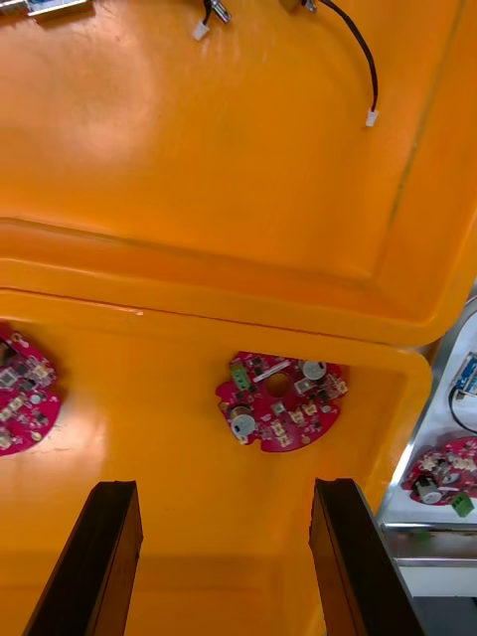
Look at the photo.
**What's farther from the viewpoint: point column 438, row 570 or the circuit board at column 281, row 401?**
Point column 438, row 570, it's more distant.

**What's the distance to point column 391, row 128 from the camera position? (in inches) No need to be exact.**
It's 9 inches away.

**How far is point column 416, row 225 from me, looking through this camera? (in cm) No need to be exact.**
Roughly 24 centimetres.

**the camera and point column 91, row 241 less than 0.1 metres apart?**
no

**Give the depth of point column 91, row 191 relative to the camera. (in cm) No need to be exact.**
23 centimetres from the camera.

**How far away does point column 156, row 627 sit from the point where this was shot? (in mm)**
I'd estimate 329 millimetres.

